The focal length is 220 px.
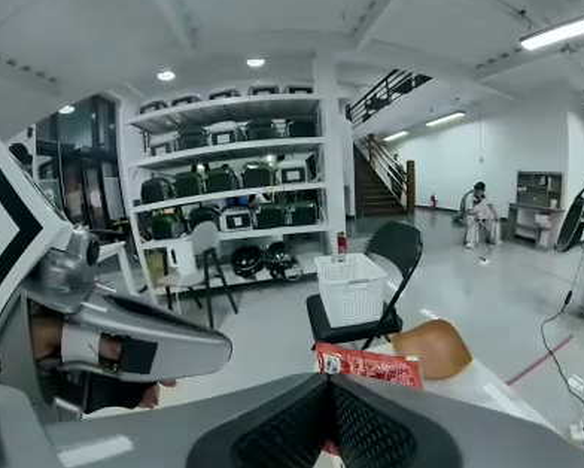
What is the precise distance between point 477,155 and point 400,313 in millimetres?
4456

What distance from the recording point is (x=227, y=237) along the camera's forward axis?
2.15 metres

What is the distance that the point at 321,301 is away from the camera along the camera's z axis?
1.08 m

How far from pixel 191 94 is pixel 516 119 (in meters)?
5.02

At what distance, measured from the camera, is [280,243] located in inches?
95.19

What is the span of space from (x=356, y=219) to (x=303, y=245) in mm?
2156

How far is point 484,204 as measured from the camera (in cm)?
286.0

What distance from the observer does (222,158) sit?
8.021 feet

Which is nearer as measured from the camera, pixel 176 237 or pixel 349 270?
pixel 349 270

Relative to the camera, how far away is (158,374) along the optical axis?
0.11 meters

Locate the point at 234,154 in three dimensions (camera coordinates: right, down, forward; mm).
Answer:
(-586, -804, 2262)

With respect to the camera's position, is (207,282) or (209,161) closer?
(207,282)

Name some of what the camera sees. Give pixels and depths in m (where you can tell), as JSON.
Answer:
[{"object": "red packet", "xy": [370, 365]}, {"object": "bowl", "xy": [438, 348], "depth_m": 0.536}]

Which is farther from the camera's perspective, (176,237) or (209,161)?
(209,161)

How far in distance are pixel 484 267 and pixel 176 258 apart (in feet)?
10.34

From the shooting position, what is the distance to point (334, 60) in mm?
2272

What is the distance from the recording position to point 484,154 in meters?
3.55

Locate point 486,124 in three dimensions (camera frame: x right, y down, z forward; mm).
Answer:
(3819, -2405, 3403)
